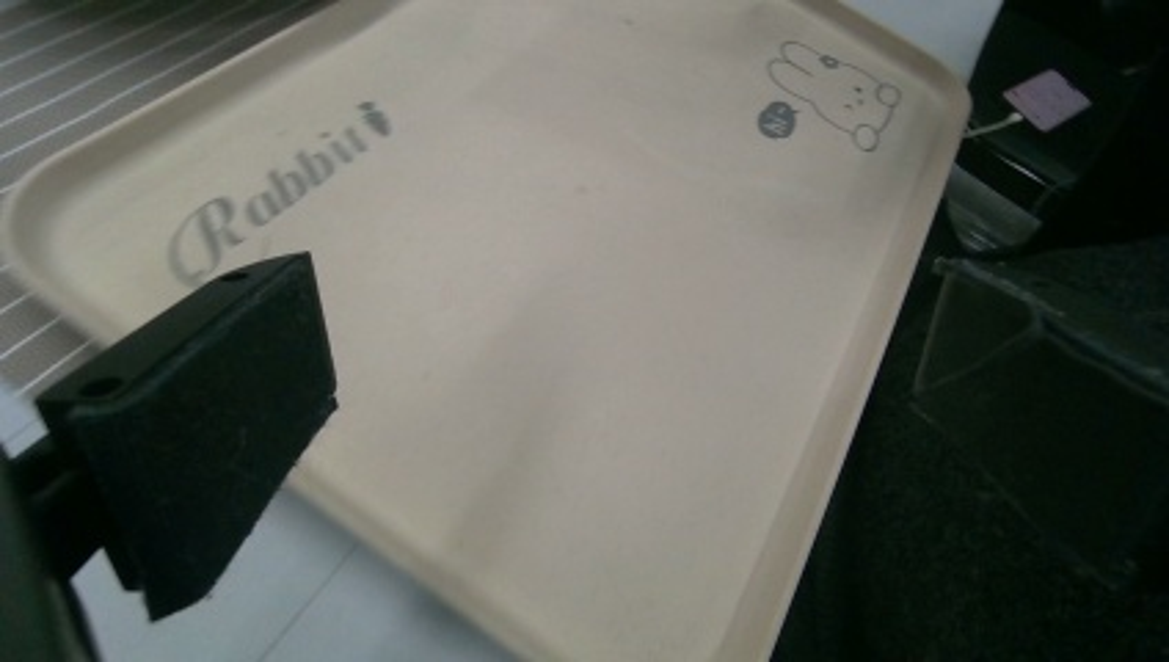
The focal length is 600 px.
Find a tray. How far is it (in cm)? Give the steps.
Pixel: (552, 277)
Endpoints: (123, 124), (865, 399)
Size in the image = √((865 − 123)² + (399 − 124)²) = 791 px
True size ≈ 27.6 cm
Distance = focal length × true size ÷ size in the image = 600 × 27.6 ÷ 791 = 20.9 cm
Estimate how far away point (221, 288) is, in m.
0.074
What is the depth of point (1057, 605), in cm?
19.2
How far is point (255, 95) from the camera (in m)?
0.232
